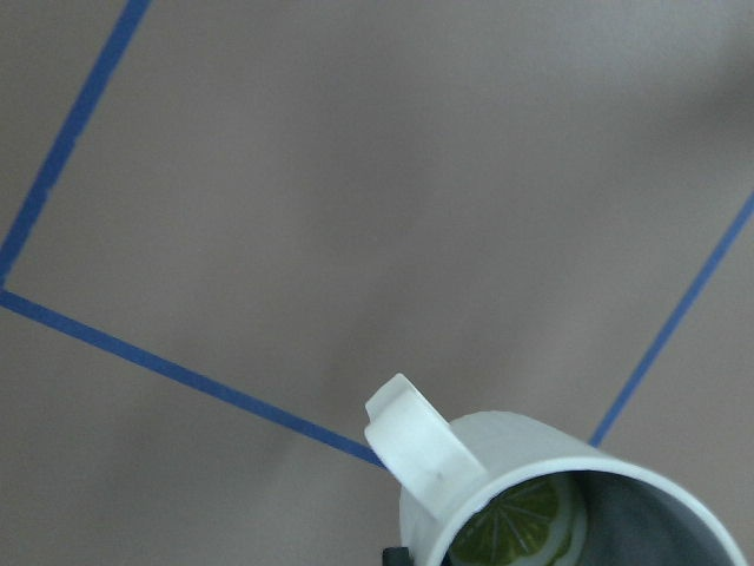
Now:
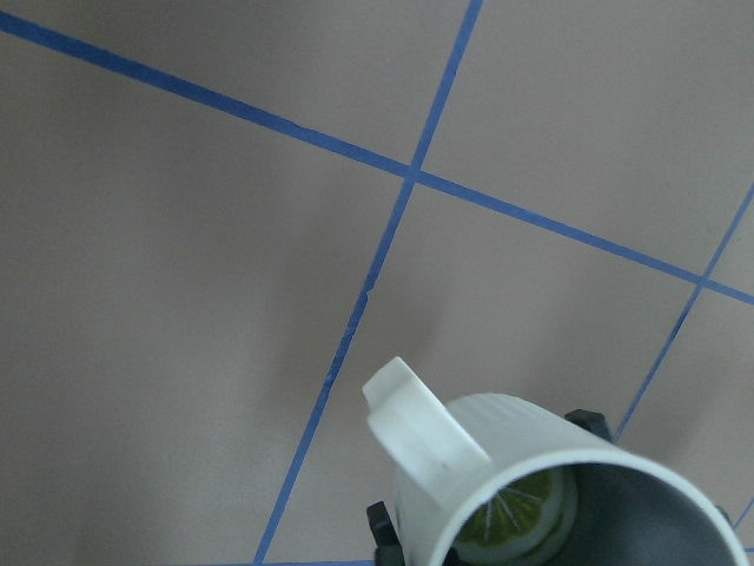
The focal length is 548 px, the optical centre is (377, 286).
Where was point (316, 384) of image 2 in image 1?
out of view
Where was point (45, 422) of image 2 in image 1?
out of view
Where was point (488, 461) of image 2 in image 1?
moved
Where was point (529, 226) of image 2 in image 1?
hidden
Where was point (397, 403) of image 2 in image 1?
moved
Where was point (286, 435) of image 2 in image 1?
out of view
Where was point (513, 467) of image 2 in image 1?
moved
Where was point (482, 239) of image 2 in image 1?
hidden
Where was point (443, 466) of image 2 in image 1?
moved
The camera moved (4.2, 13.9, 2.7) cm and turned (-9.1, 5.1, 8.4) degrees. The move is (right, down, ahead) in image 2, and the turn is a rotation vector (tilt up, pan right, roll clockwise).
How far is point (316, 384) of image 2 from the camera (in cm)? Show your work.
In image 1: out of view, so can't triangulate
Depth: about 46.7 cm
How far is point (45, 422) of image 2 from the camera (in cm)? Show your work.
In image 1: out of view, so can't triangulate
Depth: about 39.1 cm
